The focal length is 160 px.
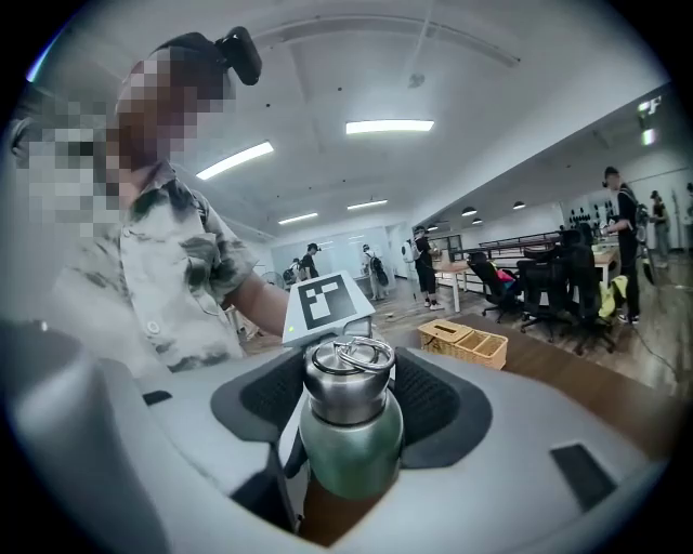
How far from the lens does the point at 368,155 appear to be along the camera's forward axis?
11.503 feet

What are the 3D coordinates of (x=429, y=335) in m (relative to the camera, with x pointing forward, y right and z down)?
(0.557, 0.300, 0.245)

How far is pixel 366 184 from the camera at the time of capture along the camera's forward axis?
4.987 meters

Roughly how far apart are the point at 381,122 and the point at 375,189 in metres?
3.922

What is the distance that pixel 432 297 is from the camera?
3.143m

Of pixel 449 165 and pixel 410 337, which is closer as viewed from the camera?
pixel 410 337

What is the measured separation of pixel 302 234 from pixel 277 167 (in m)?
2.867

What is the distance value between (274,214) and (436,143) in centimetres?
554.3

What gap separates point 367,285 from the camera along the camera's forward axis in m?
5.478

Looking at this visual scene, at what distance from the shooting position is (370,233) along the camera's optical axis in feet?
19.469

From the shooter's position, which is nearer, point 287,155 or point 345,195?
point 287,155

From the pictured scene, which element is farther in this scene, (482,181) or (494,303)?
(482,181)

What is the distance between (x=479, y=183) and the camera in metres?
2.501

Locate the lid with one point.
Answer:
(348, 382)

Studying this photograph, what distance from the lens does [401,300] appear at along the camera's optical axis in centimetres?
423.3

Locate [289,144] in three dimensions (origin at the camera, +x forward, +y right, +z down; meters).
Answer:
(2.678, -1.192, -2.528)

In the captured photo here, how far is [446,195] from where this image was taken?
11.955 feet

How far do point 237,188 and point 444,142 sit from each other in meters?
5.166
